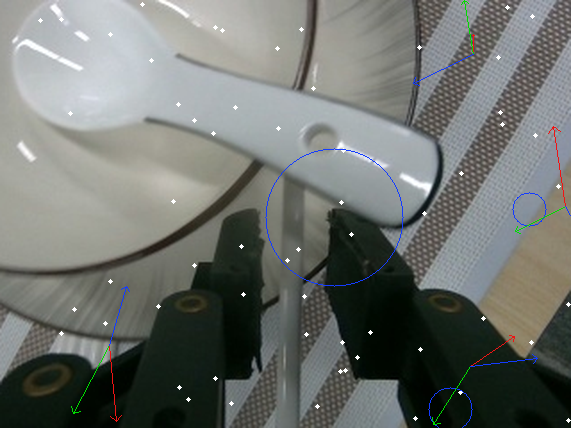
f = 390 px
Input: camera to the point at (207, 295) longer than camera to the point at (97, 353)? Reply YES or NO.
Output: NO
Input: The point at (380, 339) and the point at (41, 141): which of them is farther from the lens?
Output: the point at (41, 141)
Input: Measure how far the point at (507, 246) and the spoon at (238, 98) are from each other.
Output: 12.8cm
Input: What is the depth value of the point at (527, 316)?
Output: 17.3cm
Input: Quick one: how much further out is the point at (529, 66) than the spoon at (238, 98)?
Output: 7.5cm
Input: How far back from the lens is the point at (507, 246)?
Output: 15.6cm
